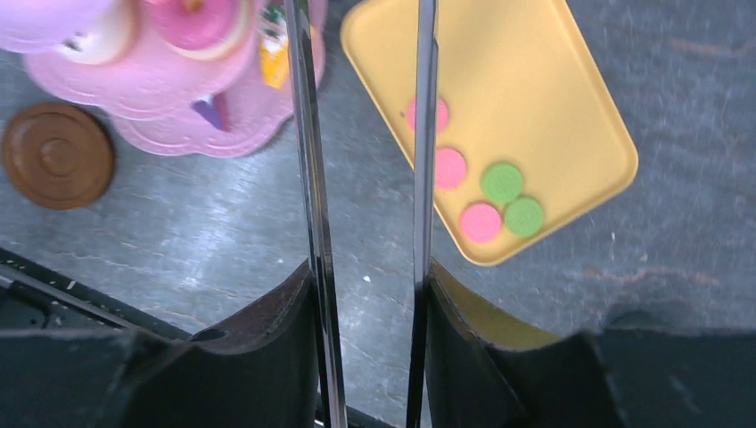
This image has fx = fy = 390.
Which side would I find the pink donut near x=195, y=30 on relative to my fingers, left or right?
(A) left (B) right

A

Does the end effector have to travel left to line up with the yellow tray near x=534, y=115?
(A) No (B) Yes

A

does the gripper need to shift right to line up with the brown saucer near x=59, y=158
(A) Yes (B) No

B

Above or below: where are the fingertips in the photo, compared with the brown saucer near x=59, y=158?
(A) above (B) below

B

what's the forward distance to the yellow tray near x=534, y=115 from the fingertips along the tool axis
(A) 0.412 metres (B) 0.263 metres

B

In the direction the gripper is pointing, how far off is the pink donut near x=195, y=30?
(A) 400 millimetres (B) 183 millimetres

B

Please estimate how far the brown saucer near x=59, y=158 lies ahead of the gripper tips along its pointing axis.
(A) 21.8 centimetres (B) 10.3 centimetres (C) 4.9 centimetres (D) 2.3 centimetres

A

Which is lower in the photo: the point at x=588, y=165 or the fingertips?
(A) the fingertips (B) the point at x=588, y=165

A

